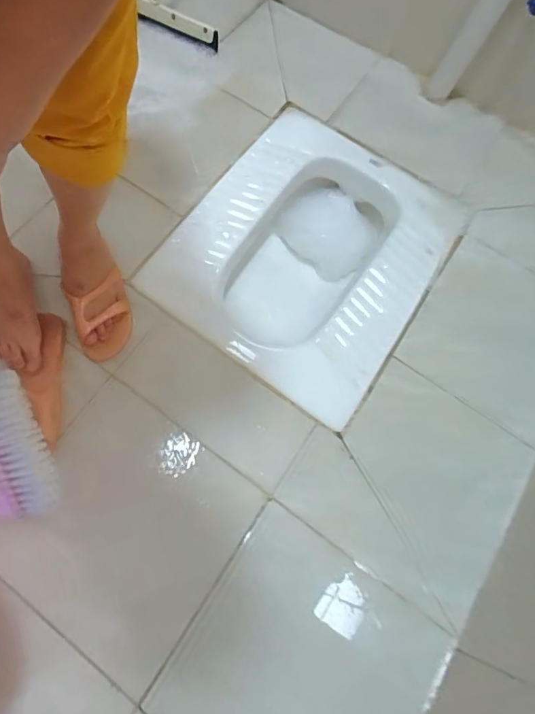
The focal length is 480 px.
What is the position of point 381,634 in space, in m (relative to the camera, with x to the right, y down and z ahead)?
(0.141, 0.354, 0.696)

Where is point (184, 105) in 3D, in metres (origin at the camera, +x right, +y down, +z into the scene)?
(-0.167, -0.507, 0.905)

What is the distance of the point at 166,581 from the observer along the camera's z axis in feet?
2.191

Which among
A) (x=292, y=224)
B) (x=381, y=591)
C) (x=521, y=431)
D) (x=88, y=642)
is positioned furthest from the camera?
(x=292, y=224)

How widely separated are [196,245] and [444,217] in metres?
0.471

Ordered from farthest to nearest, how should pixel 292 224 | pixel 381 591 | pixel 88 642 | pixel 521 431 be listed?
pixel 292 224
pixel 521 431
pixel 381 591
pixel 88 642

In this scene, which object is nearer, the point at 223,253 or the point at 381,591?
the point at 381,591

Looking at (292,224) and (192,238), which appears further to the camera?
(292,224)

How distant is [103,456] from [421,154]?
88.5 centimetres

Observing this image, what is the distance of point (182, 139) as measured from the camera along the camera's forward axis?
0.883 metres

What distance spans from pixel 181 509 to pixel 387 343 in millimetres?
423

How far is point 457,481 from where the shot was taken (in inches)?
30.88

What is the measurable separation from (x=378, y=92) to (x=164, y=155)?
0.497m

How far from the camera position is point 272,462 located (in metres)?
0.751

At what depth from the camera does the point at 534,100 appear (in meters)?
1.069

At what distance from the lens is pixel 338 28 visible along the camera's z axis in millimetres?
1032

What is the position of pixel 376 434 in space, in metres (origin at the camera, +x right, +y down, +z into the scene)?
(0.163, 0.115, 0.793)

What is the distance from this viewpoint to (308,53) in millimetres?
1014

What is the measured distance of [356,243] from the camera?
99.4 cm

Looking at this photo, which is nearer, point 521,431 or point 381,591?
point 381,591

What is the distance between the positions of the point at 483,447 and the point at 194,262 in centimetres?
54.9

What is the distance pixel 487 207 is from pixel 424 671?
802mm

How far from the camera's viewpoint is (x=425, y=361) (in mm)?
863
